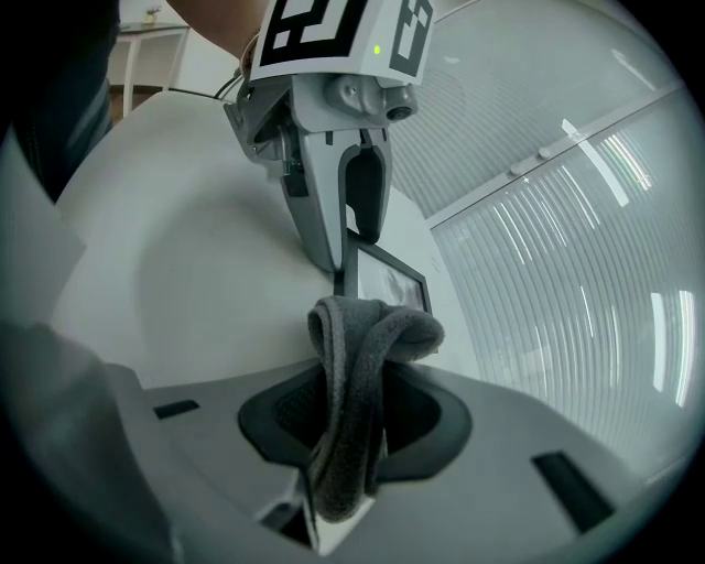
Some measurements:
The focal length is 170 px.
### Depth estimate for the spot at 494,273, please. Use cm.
32.8 cm

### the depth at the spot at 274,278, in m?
0.110 m

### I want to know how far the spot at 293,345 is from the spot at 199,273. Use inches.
2.9 in

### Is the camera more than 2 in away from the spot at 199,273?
Yes

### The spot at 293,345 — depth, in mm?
101 mm

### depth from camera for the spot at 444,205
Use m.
0.414 m

